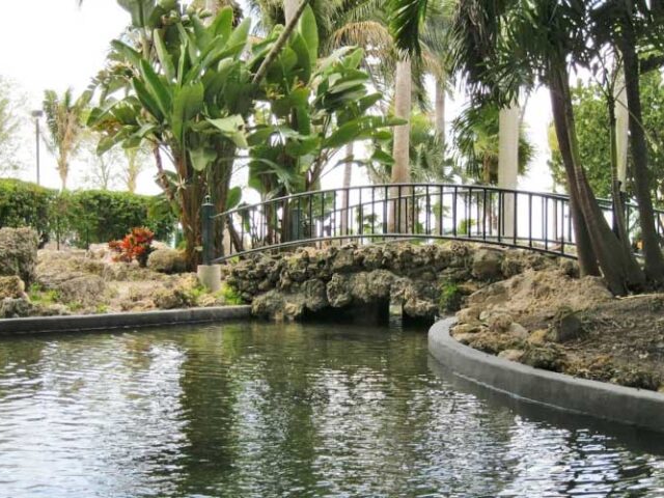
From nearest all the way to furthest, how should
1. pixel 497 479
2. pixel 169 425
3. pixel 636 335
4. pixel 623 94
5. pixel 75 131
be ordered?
1. pixel 497 479
2. pixel 169 425
3. pixel 636 335
4. pixel 623 94
5. pixel 75 131

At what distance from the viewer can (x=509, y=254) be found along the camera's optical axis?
1413 centimetres

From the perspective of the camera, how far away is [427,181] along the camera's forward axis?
1340 inches

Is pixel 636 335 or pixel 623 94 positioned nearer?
pixel 636 335

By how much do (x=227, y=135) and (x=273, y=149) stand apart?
7.22 feet

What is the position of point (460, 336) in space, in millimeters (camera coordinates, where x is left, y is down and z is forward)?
(-1320, 903, 9531)

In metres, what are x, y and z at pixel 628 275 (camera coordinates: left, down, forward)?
(-3.29, 0.29, 10.29)

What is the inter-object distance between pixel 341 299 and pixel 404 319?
1405mm

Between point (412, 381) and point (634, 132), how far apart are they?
394 cm

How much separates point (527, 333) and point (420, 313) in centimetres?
528

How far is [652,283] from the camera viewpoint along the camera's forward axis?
10227mm

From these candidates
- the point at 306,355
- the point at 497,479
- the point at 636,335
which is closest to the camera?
the point at 497,479

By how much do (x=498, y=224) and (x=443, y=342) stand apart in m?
4.65

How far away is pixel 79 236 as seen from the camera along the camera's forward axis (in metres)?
27.5

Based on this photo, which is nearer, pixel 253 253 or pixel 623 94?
pixel 253 253

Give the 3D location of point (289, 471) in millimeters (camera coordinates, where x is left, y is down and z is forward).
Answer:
(232, 1231, 5121)

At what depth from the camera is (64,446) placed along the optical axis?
5.73 m

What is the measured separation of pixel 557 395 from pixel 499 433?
996 millimetres

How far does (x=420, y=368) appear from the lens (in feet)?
30.8

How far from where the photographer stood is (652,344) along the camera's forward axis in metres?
8.09

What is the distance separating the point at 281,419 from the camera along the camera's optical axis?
261 inches

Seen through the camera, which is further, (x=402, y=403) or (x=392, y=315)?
(x=392, y=315)

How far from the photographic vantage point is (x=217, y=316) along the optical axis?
15109mm
